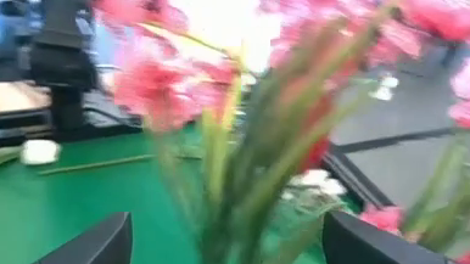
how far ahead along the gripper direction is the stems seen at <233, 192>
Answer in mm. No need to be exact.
Around 63 mm to go.
